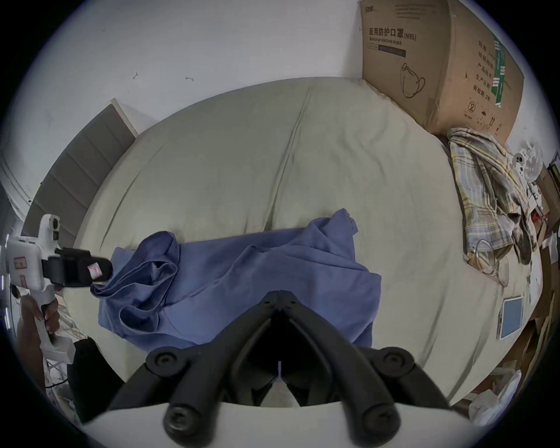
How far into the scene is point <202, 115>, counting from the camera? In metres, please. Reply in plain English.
Point <202, 115> sits about 0.523 metres away.
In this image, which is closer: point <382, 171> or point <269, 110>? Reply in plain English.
The closer one is point <382, 171>.
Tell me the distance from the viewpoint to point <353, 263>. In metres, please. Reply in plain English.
That's 0.169 metres.
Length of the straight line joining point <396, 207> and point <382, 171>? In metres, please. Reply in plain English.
The distance is about 0.074 metres.
